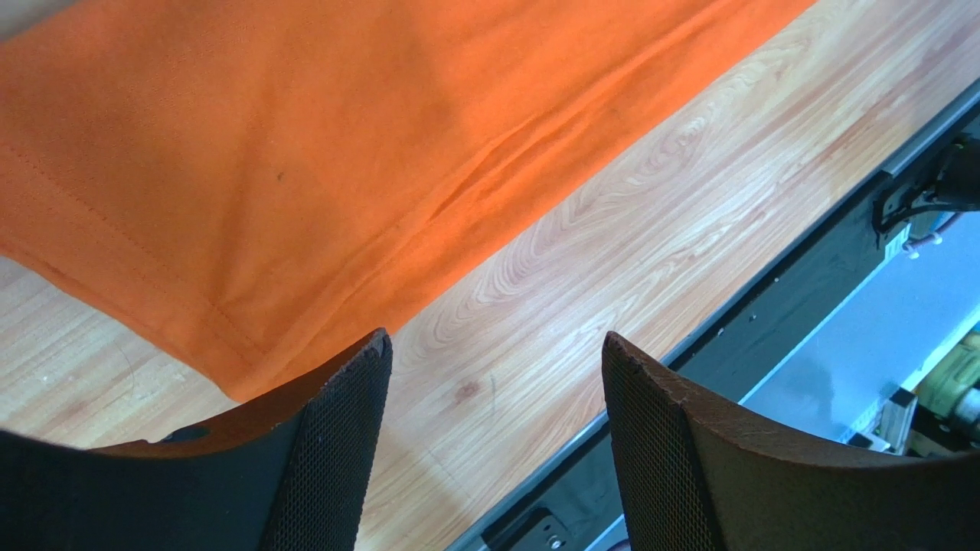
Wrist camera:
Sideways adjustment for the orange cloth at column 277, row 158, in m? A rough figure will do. left by 0.08 meters
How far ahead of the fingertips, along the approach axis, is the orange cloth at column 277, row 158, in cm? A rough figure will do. 7 centimeters
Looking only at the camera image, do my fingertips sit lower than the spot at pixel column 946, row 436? no
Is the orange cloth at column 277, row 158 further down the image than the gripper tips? no
